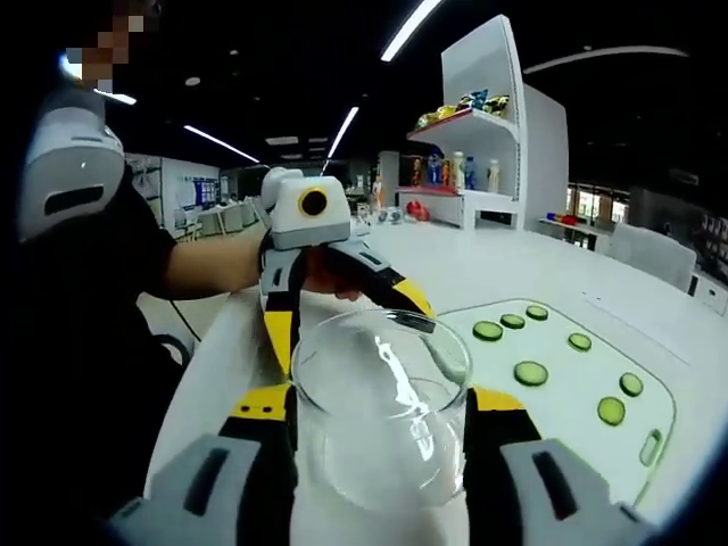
which nearer the point at (269,288) or the point at (251,328): The point at (269,288).
the point at (477,311) camera range: 11.1 inches.
the point at (539,170) distance from viewpoint: 87.4 inches.
